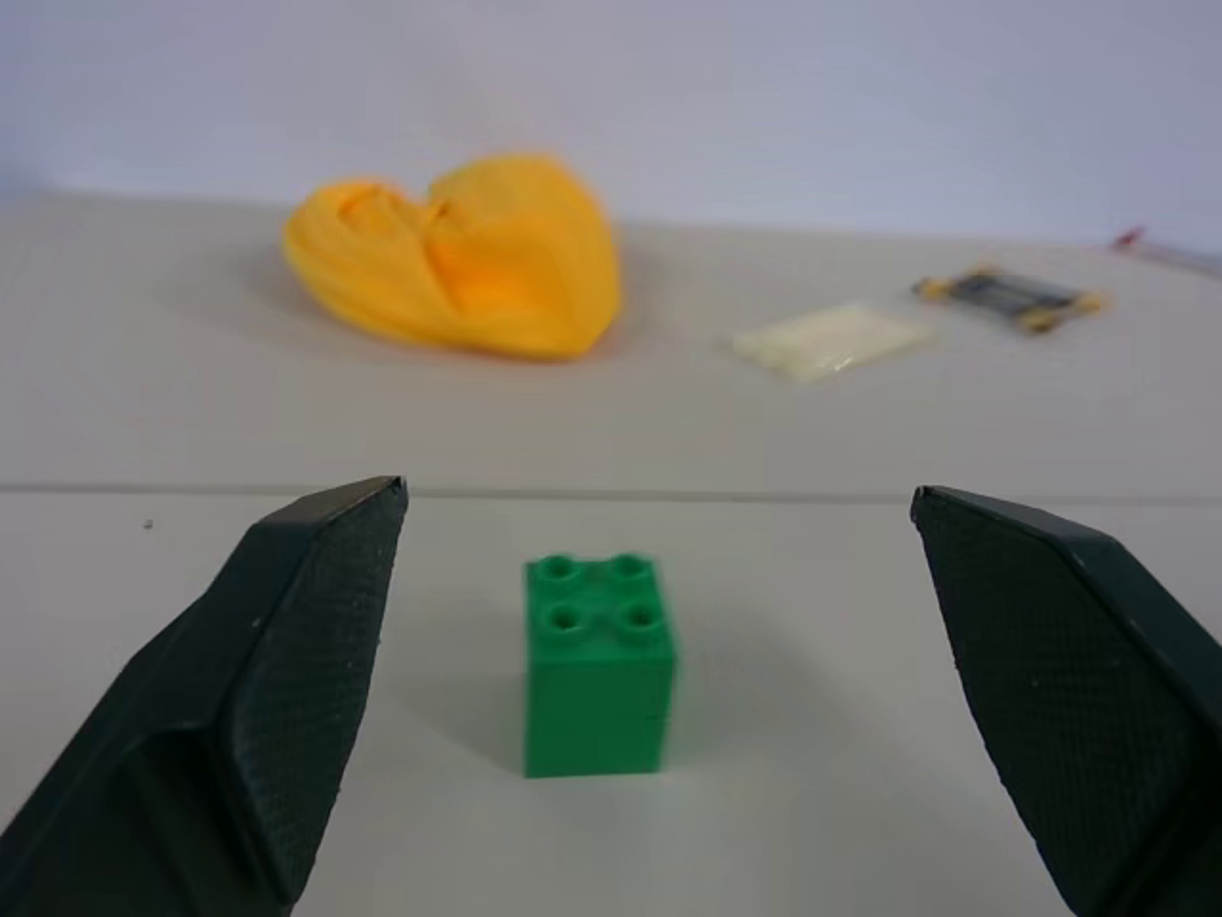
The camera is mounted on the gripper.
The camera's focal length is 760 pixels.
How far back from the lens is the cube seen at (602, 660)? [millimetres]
Around 149 millimetres
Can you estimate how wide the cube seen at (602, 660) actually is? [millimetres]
Around 30 millimetres
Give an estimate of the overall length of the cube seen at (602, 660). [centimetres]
Around 4.7 centimetres
